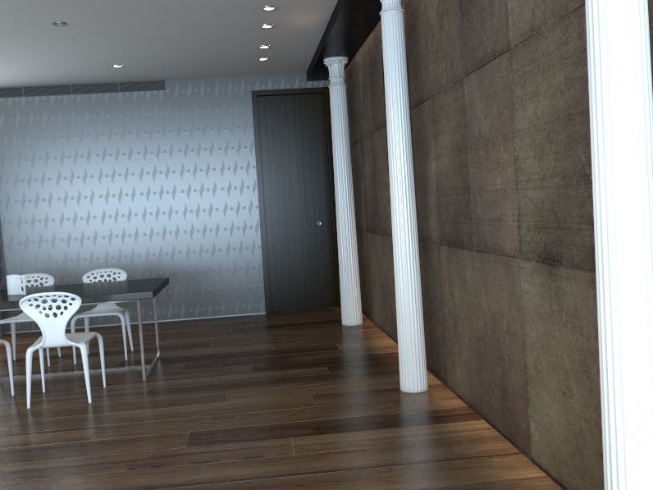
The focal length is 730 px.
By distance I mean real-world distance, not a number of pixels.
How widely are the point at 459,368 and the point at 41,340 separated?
3093 mm

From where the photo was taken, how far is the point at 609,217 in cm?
206

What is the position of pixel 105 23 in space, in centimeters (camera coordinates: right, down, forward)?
(-190, -190, 619)

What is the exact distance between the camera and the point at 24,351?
754cm

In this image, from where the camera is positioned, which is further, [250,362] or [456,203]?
[250,362]

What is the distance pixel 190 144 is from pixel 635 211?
754cm

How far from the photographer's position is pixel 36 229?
29.1 ft

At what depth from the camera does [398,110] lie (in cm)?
492

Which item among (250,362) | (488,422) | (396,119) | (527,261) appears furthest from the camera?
(250,362)

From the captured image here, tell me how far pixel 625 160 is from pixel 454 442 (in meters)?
2.32

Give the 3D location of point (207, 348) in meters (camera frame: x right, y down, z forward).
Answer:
(-1.16, 1.01, 7.10)

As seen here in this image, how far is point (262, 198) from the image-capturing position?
30.0 feet

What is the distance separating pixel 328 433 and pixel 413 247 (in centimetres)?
144

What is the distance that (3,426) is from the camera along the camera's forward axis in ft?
15.7

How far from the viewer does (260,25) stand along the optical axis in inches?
261

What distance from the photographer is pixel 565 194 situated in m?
3.00

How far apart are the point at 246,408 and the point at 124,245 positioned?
4700mm

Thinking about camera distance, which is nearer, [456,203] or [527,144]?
[527,144]

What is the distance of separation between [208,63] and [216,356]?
3.43m

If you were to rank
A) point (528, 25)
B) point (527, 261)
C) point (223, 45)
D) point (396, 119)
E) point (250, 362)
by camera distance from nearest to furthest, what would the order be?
point (528, 25)
point (527, 261)
point (396, 119)
point (250, 362)
point (223, 45)

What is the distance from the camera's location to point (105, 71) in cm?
822

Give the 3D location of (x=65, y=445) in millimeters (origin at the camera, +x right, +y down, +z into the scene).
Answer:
(-1549, 1186, 4297)

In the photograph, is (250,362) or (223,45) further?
(223,45)
